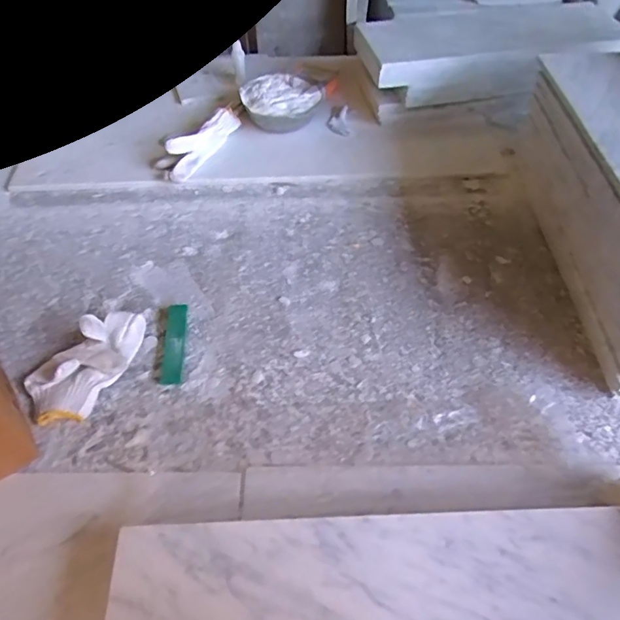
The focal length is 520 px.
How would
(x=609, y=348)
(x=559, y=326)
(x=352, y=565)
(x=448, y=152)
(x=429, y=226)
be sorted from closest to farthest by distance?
(x=352, y=565) < (x=609, y=348) < (x=559, y=326) < (x=429, y=226) < (x=448, y=152)

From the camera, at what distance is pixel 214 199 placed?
0.824m

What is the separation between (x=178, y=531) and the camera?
45.5 cm

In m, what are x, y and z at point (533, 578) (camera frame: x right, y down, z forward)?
(0.189, 0.226, 0.437)

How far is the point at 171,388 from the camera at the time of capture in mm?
610

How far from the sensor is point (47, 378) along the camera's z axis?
59.5 cm

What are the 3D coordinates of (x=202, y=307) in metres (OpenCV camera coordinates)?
(-0.144, -0.003, 0.693)

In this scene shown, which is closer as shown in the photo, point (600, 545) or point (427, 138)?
point (600, 545)

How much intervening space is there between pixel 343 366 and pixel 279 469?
5.95 inches

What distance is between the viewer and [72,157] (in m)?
0.889

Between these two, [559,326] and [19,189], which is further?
[19,189]

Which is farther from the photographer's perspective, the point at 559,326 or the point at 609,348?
the point at 559,326

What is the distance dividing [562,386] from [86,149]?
0.835m

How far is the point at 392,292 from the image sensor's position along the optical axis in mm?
707

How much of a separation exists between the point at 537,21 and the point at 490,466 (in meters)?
0.862

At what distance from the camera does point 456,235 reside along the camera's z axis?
2.550ft

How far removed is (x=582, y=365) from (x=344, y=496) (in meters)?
0.349

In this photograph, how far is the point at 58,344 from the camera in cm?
64.4

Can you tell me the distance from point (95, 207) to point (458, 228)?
0.560 metres

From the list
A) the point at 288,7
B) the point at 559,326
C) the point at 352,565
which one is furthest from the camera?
the point at 288,7

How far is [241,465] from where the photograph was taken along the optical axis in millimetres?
549

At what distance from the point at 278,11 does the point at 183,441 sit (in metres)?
1.770

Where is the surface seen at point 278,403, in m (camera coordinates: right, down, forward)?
(-0.036, 0.109, 0.601)
